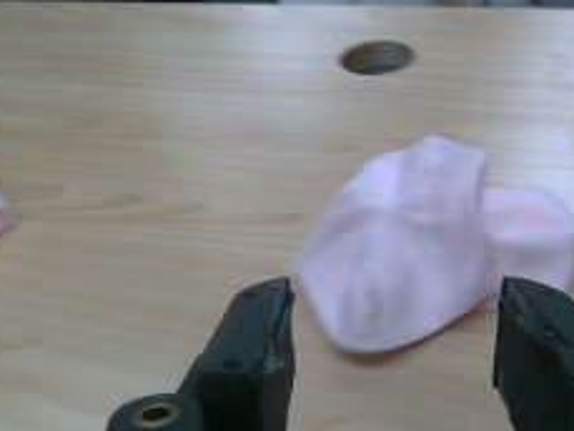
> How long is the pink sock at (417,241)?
113 mm
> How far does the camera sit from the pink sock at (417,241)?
205 mm
